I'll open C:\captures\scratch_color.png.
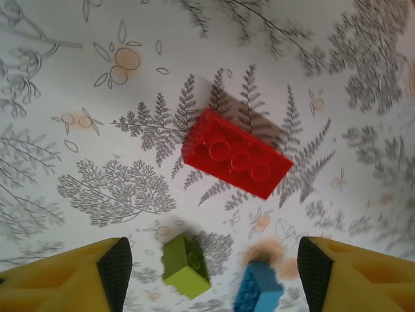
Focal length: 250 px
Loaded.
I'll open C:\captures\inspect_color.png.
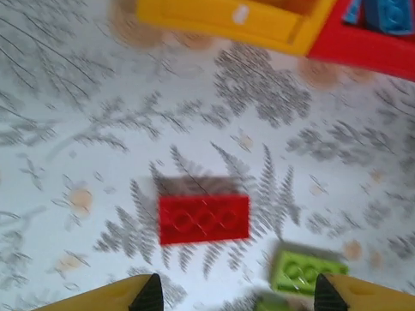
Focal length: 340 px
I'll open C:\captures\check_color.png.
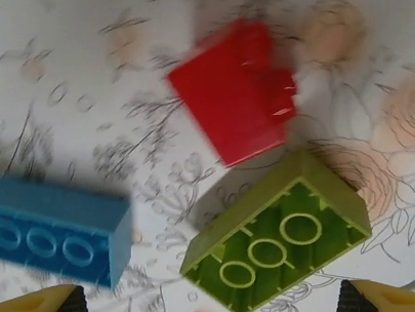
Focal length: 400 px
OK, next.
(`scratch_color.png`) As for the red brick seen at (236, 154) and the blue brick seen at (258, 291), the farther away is the blue brick.
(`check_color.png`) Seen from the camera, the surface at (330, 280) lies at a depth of 17 centimeters.
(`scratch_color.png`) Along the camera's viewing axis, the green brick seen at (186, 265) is 17 centimeters out.
